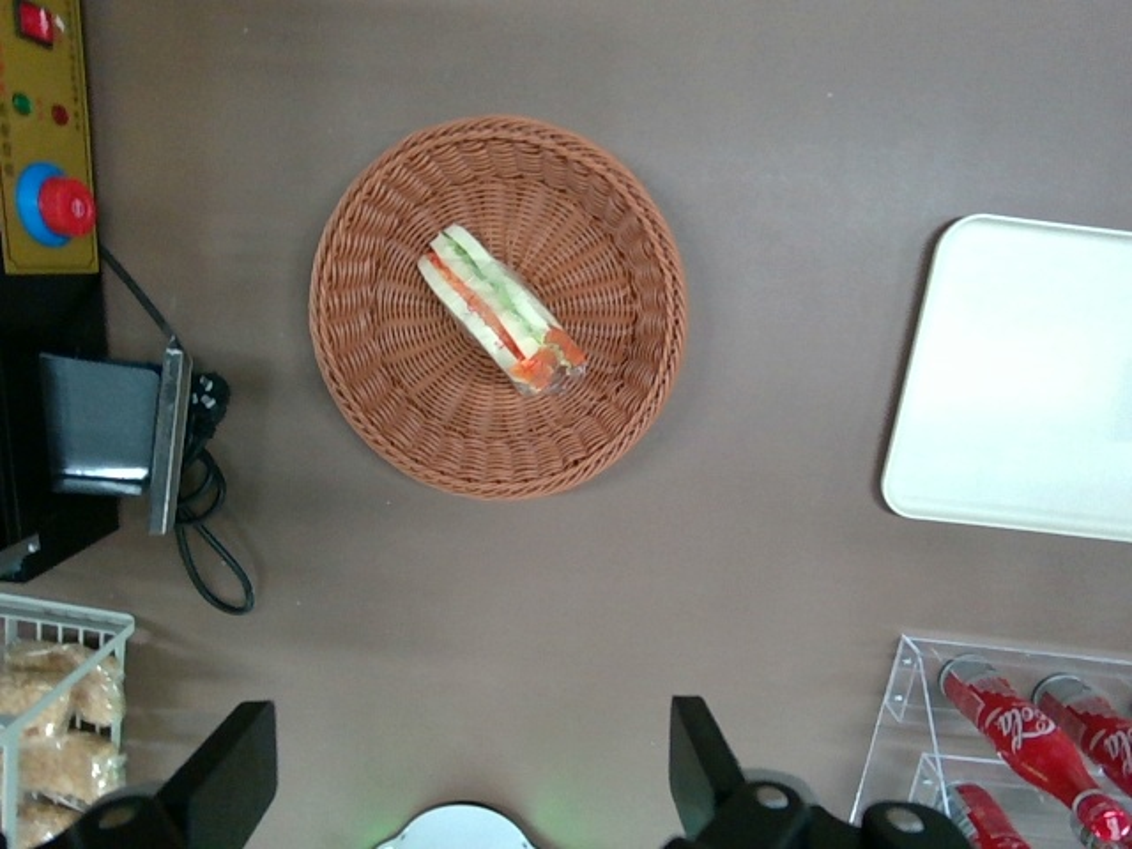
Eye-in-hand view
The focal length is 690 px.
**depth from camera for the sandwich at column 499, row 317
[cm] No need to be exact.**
It's 48 cm away.

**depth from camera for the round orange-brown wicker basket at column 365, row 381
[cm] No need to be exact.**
It's 56 cm away.

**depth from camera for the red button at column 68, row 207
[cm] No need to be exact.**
It's 50 cm away.

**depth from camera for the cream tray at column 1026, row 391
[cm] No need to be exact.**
It's 60 cm away.

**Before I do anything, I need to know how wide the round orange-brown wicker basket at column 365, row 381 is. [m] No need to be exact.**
Probably around 0.29 m.

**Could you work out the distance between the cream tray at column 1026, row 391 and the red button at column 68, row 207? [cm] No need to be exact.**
They're about 78 cm apart.

